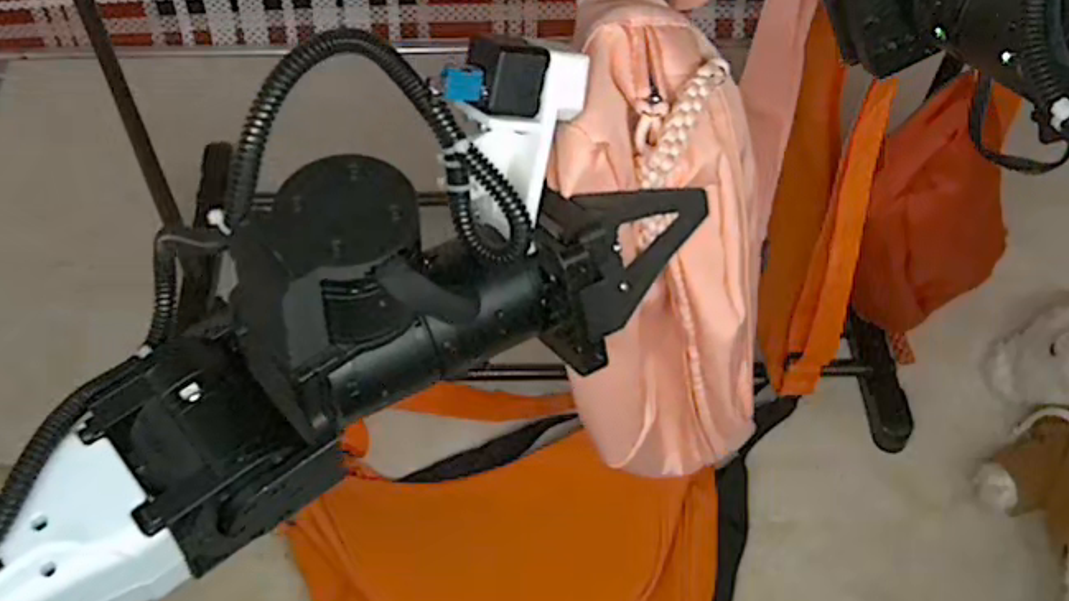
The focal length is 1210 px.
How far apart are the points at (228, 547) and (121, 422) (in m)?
0.066
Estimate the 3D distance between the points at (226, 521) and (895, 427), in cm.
63.9
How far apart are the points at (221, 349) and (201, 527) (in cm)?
7.9
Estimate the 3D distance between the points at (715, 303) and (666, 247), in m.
0.047
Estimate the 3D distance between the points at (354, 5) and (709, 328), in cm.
75.4
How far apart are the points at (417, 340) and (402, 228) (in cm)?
7.8
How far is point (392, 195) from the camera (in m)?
0.465
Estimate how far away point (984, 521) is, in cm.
90.6
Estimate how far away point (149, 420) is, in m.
0.486
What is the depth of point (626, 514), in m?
0.874
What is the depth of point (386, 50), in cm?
49.6
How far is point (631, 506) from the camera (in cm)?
87.1
